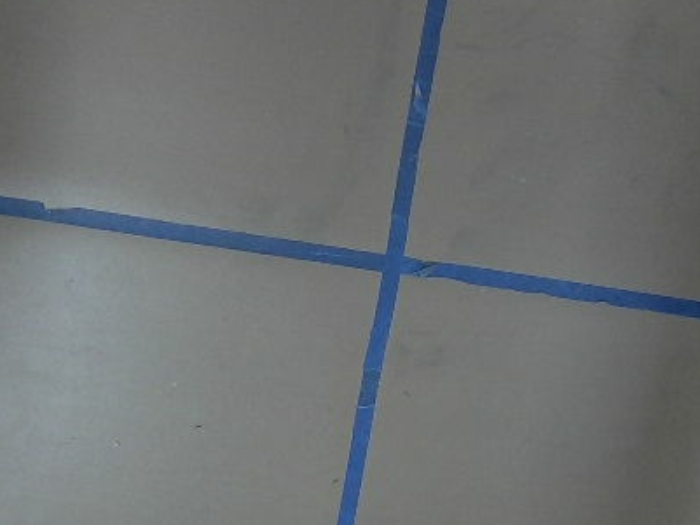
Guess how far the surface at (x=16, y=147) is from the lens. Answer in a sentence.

From where the picture was taken, the surface at (x=16, y=147) is about 16.9 in away.

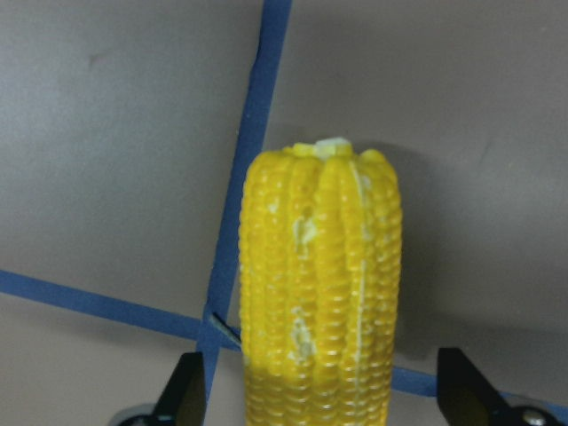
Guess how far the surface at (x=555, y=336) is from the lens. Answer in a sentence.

From where the picture was taken, the surface at (x=555, y=336) is about 6.4 in away.

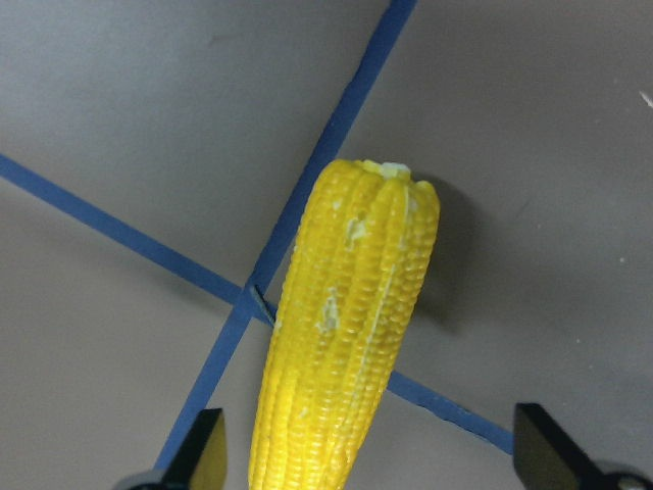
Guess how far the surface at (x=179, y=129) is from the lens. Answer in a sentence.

From where the picture was taken, the surface at (x=179, y=129) is about 8.2 in away.

